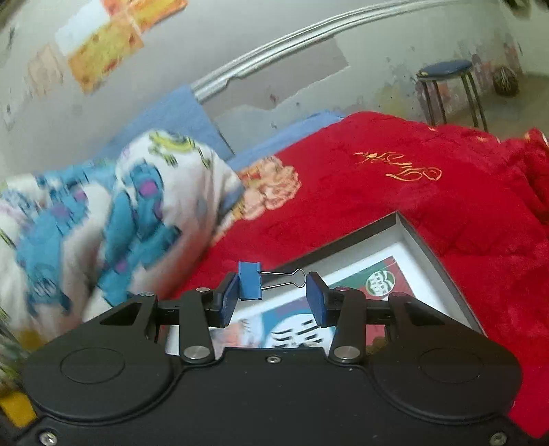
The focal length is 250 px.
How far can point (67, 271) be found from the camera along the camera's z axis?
352mm

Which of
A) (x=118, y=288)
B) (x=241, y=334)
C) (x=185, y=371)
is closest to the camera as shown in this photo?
(x=185, y=371)

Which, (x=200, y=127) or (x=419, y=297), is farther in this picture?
(x=200, y=127)

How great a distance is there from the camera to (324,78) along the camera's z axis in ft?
3.555

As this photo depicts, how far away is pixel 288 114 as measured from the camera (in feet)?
3.693

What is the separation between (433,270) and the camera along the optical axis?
18.9cm

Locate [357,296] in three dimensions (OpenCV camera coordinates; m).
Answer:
(0.031, 0.030, 0.089)

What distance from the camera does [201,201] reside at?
0.476 metres

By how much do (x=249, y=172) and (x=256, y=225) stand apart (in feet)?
0.920

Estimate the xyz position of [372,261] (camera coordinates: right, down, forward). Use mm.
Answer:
(106, 48, 256)

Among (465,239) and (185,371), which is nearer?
(185,371)

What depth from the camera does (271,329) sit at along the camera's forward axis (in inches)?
10.17

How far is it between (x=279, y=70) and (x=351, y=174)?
86.3cm

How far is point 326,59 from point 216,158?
85.3 centimetres

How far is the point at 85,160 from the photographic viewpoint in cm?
100.2

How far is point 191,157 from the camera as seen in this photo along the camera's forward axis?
0.506 meters

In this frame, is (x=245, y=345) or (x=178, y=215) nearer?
(x=245, y=345)

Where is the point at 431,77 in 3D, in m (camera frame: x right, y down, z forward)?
(0.686, -0.603, 0.830)

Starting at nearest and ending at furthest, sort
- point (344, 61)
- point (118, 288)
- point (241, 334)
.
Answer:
point (241, 334) → point (118, 288) → point (344, 61)

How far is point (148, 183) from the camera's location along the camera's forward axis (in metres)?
0.411

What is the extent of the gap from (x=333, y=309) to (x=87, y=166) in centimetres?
72.2

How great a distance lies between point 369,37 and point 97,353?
1.476m

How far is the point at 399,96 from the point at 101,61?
153.9 centimetres
